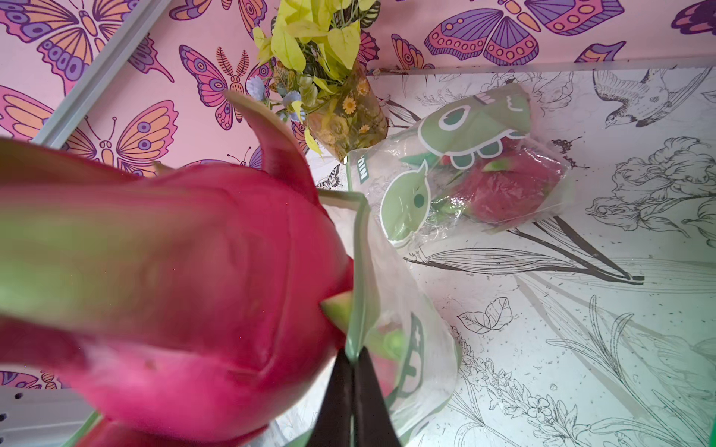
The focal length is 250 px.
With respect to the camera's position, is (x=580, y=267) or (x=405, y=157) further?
(x=405, y=157)

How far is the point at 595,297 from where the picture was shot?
0.933ft

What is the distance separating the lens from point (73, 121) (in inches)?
16.77

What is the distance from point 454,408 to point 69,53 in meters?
0.773

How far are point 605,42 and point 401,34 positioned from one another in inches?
14.06

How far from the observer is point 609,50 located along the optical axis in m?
0.386

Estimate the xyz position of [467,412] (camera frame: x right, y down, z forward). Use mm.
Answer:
(140, 217, 301)

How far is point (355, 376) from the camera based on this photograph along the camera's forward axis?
0.257 ft

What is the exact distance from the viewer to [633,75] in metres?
0.353

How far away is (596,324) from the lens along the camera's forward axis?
0.275 metres

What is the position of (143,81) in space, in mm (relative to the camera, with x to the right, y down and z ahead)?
(-405, -251, 487)

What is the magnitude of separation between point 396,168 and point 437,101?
0.213m

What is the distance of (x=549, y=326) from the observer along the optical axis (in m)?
0.295

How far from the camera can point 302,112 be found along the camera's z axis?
0.435m

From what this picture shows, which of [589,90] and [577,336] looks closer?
[577,336]

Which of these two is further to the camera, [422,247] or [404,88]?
[404,88]

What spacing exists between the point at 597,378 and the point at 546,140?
294 millimetres
